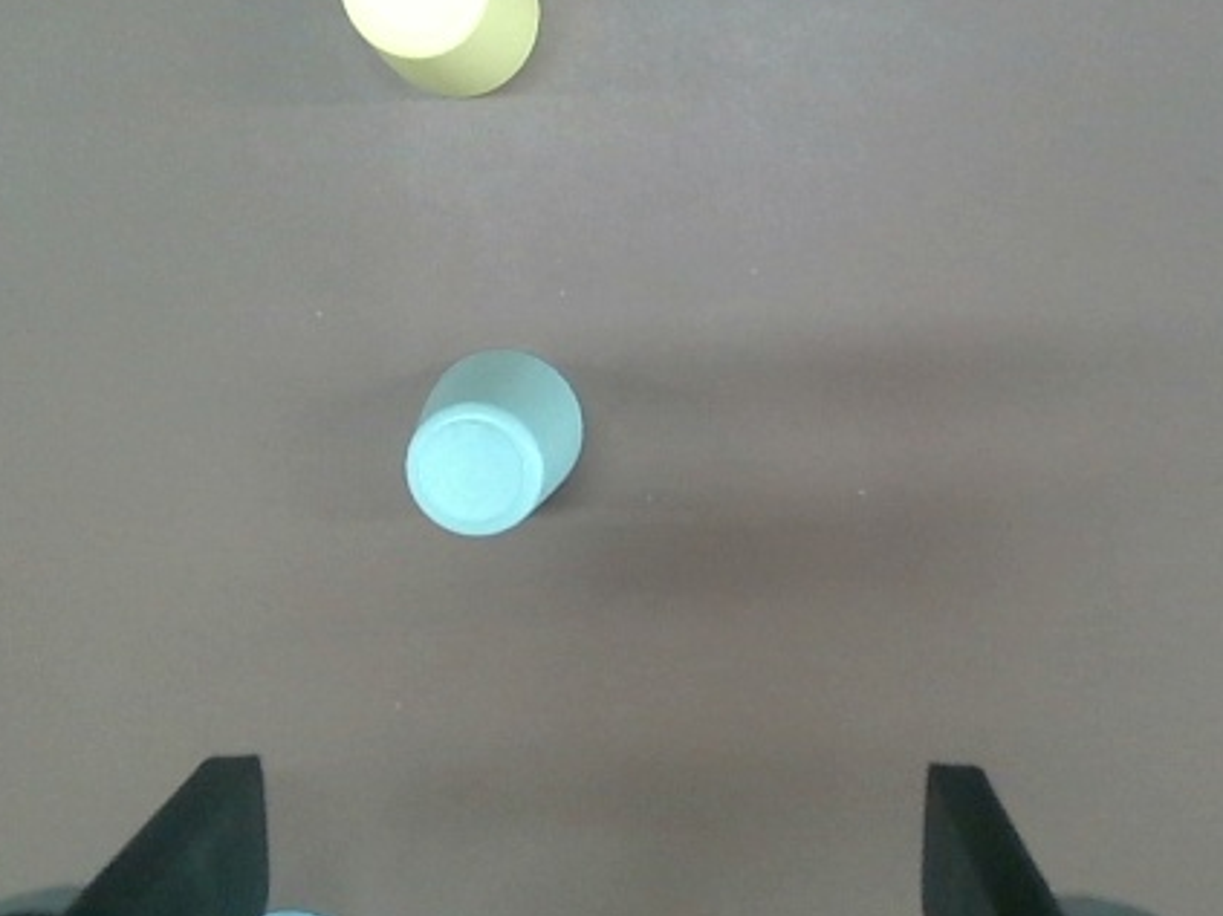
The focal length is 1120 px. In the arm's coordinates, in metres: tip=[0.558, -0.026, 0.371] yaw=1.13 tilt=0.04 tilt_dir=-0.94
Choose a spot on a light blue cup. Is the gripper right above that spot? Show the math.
Light blue cup: pixel (495, 443)
Going straight down, the gripper lands at: (666, 388)
Gap right in the picture: about -0.067 m
Gap up in the picture: about -0.008 m
Picture right, in the arm's axes = (cos(yaw), sin(yaw)) = (cos(1.13), sin(1.13)) = (0.427, 0.904)
Picture up, in the arm's axes = (-sin(yaw), cos(yaw)) = (-0.904, 0.427)
Move = gap right * picture right + gap up * picture up = -0.067 * (0.427, 0.904) + (-0.008) * (-0.904, 0.427) = (-0.021, -0.064) m
New position = tip + move = (0.558, -0.026) + (-0.021, -0.064) = (0.537, -0.090) m
Distance to move = sqrt((-0.021)^2 + (-0.064)^2) = 0.067 m
Lined up (within 0.02 m)? 0.067 >= 0.02, so no
